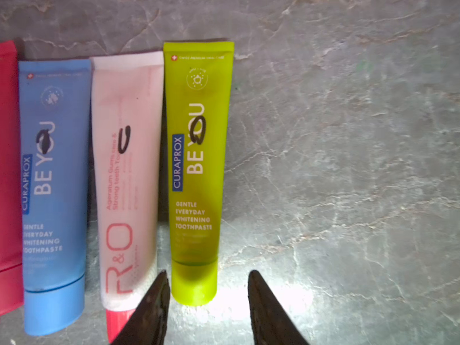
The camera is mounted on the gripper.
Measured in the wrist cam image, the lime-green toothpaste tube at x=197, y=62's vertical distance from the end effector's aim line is 3.5 in up.
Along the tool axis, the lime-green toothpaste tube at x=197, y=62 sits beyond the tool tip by 3.0 in.
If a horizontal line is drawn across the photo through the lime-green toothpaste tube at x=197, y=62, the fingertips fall below it.
